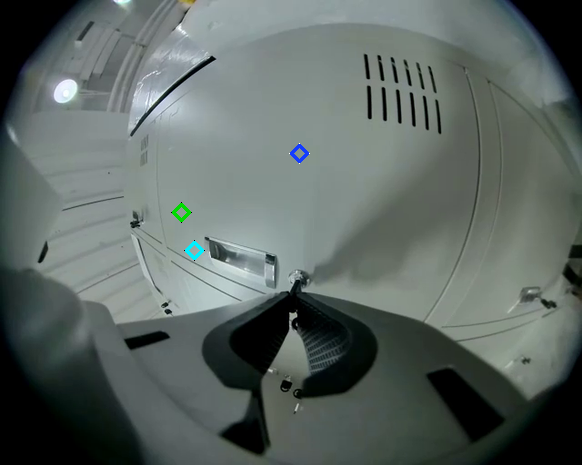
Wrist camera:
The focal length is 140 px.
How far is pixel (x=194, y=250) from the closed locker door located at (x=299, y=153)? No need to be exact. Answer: 0.20 m.
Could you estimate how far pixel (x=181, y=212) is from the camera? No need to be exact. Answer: 0.18 m.
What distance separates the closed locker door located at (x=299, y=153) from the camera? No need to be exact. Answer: 0.10 m.
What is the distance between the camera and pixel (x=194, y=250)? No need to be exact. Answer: 0.19 m.
